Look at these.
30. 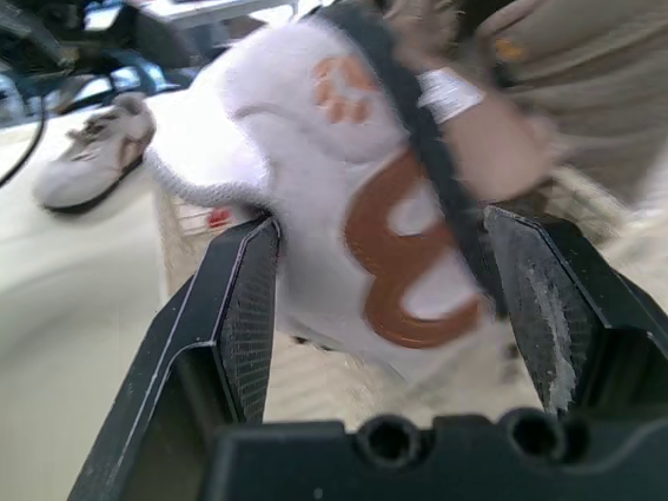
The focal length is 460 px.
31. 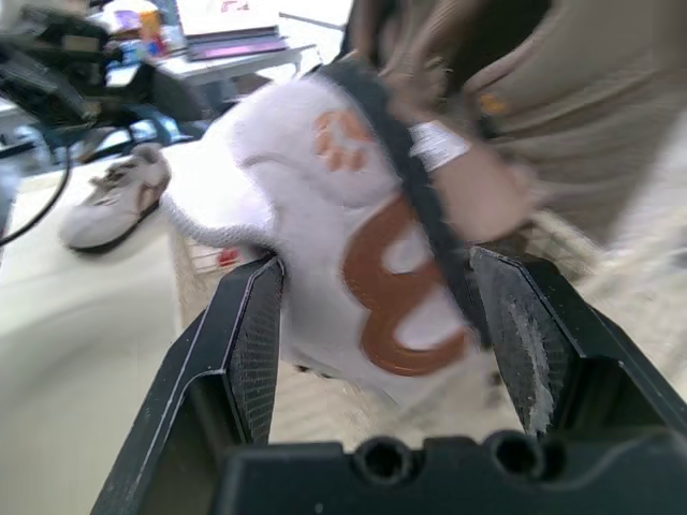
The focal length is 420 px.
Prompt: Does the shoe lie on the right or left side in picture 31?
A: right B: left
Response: B

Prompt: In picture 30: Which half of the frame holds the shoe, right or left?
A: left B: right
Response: A

